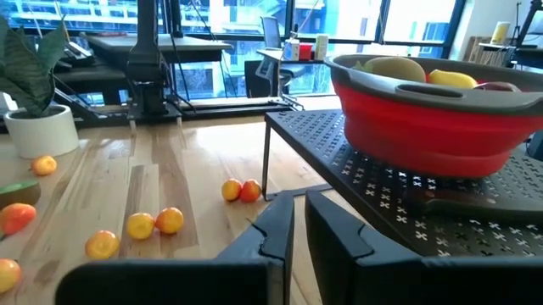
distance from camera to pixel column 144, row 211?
Roughly 14.9 inches
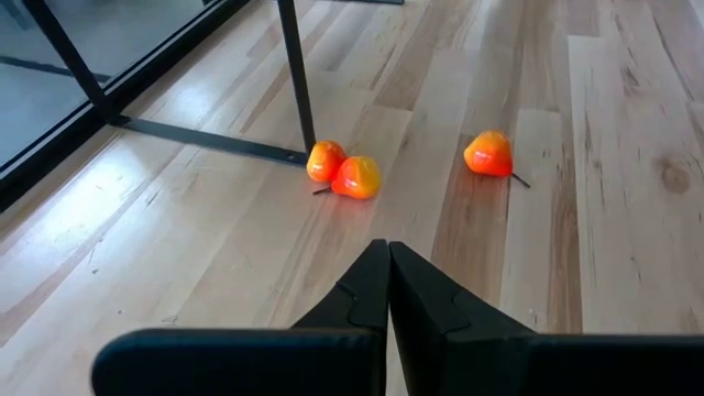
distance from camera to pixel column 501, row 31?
Roughly 15.7 inches
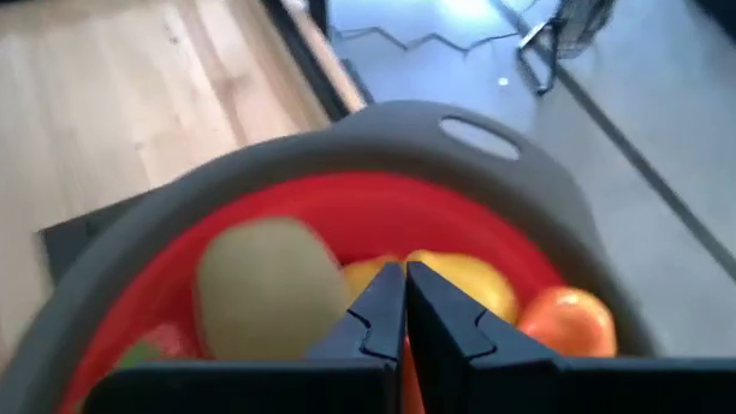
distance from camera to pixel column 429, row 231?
Roughly 6.5 inches
